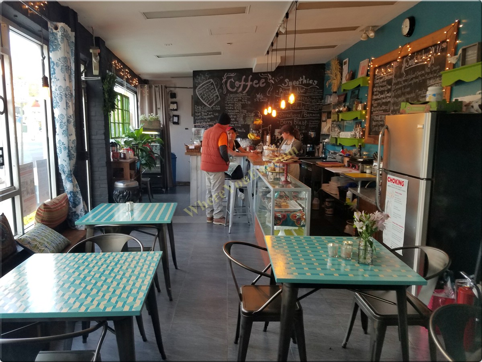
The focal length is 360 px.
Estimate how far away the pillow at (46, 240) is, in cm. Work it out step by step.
Edges: (16, 239), (70, 242)
True span ≈ 49.0 cm
Span in the image = √((70 - 16)² + (242 - 239)²) = 54 px
Depth = focal length · true span / span in the image = 360 · 49.0 / 54 = 326.7 cm
